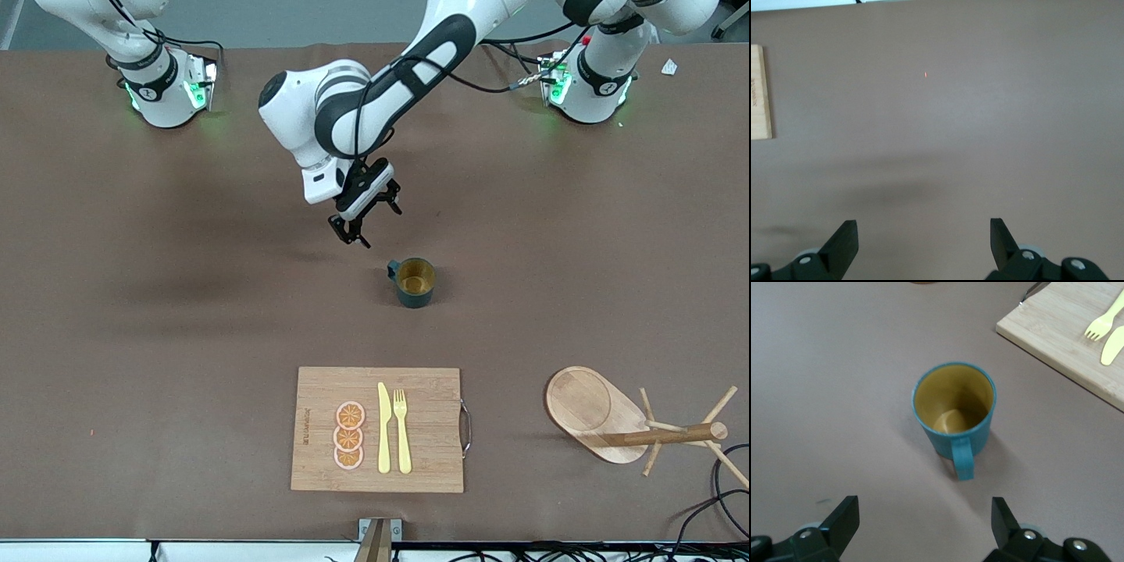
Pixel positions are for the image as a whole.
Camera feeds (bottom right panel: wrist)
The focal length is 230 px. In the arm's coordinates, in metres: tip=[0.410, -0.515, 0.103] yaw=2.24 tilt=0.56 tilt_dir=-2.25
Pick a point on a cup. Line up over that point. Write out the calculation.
Cup: at (954, 407)
Spot straight below the gripper: (944, 519)
Gap right in the image ~ 0.018 m
Gap up in the image ~ 0.142 m
Image right, in the arm's axes = (cos(yaw), sin(yaw)) = (cos(2.24), sin(2.24)) = (-0.620, 0.784)
Image up, in the arm's axes = (-sin(yaw), cos(yaw)) = (-0.784, -0.620)
Move = gap right * image right + gap up * image up = 0.018 * (-0.620, 0.784) + 0.142 * (-0.784, -0.620) = (-0.122, -0.074) m
Target = tip + move = (0.410, -0.515) + (-0.122, -0.074) = (0.288, -0.589) m
Distance to move = sqrt((-0.122)**2 + (-0.074)**2) = 0.143 m
Lined up before moving (within 0.02 m)? 0.143 >= 0.02, so no
